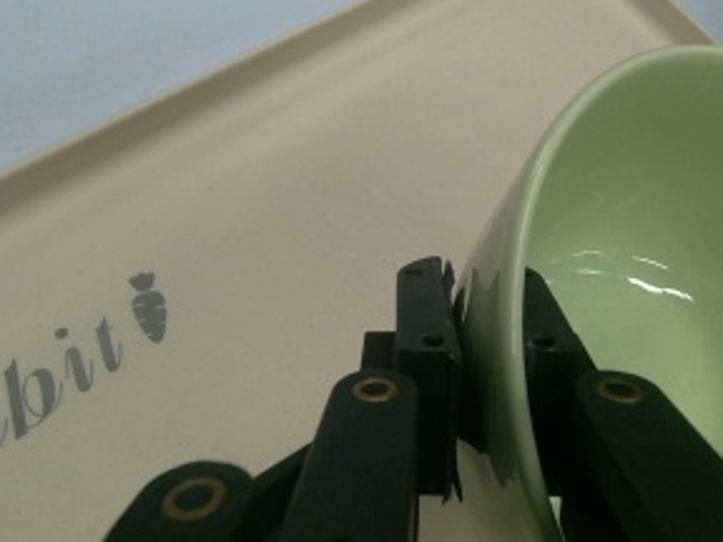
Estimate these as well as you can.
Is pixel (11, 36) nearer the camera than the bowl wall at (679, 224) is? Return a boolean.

False

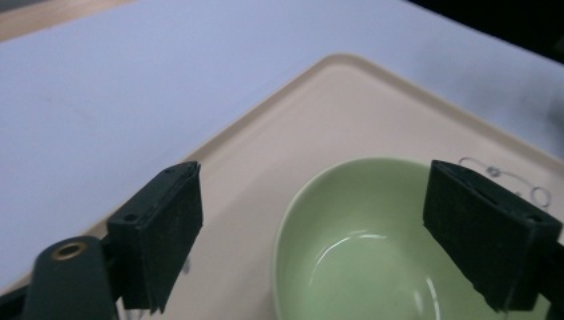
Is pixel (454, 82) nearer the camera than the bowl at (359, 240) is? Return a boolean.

False

